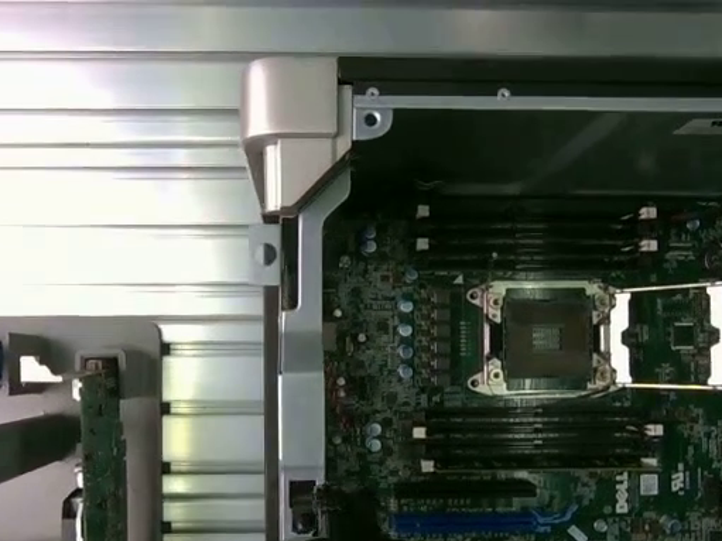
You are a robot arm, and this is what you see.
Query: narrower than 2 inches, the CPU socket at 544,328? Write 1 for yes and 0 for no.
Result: 0
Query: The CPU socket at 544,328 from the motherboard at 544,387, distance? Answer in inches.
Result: About 1.5 inches.
